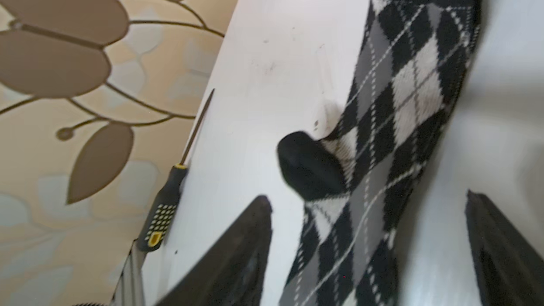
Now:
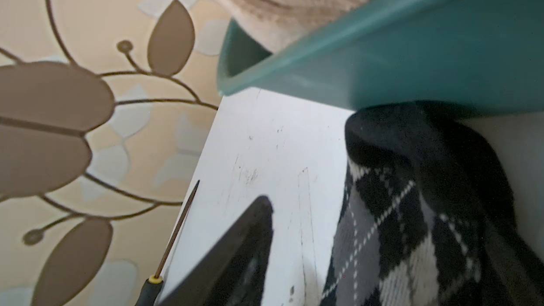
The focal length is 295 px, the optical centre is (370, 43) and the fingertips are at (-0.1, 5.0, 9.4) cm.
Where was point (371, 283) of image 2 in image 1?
[386, 81]
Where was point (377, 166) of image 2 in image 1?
out of view
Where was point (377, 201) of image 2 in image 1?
[393, 28]
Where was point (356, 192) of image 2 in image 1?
[377, 24]
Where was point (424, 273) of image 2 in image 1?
[426, 61]
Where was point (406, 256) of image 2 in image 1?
[413, 56]
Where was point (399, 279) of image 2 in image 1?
[407, 71]
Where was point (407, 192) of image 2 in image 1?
[417, 15]
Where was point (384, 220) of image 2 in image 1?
[397, 41]
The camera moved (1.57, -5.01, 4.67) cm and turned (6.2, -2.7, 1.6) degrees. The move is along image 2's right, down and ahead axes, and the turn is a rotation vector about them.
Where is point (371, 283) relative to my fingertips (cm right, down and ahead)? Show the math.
In image 1: (386, 81)
Lens distortion: small
With the camera's turn undone = (386, 81) rotated by (-6.2, 2.7, -1.6) degrees = (402, 114)
Parallax in y = 114 − 283 = -169 px
Pixels from centre = 114 − 43 = 71 px
Depth = (focal length × move down − pixels from centre × move ahead) ÷ parallax = (295 × (-5.01) − 71 × 4.67) ÷ (-169) = (-1477.95 − 331.57) ÷ (-169) = -1809.52 ÷ (-169) = 10.7 cm
Right of the camera ≈ 0.0 cm
Down from the camera ≈ 8.2 cm
From the fingertips = (right, down, depth) − fingertips = (0.0, 8.2, 10.7) − (-0.1, 5.0, 9.4) = (0.1, 3.2, 1.3) cm
Is that point where the fingertips would close? no
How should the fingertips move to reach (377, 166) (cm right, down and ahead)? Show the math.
In image 1: out of view, so can't triangulate
Depth ≈ 10.9 cm
Right of the camera ≈ 0.3 cm
Down from the camera ≈ 4.3 cm
From the fingertips = (right, down, depth) − fingertips = (0.3, 4.3, 10.9) − (-0.1, 5.0, 9.4) = (0.4, -0.7, 1.5) cm
Is that point where the fingertips would close? no
